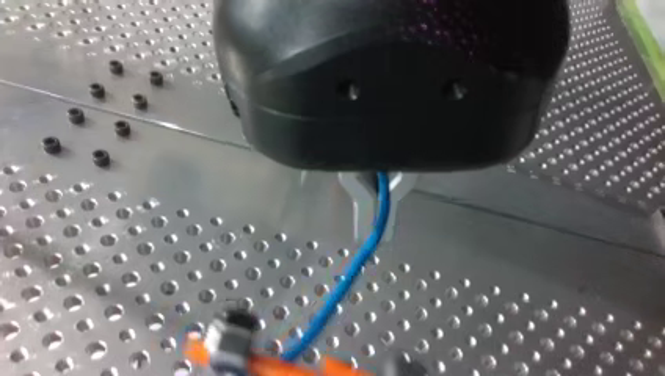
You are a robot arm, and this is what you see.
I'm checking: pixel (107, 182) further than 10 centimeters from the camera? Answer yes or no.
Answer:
yes
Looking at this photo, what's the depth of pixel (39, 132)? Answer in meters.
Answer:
Pixel (39, 132) has a depth from the camera of 0.302 meters.
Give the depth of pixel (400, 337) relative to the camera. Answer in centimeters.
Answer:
Pixel (400, 337) sits 26.7 centimeters from the camera.
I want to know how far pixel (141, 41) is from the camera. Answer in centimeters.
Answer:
From the lens, pixel (141, 41) is about 38.8 centimeters away.
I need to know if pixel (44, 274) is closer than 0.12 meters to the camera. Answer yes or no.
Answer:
no
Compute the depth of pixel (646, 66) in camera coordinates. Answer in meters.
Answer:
The estimated depth of pixel (646, 66) from the camera is 0.600 meters.
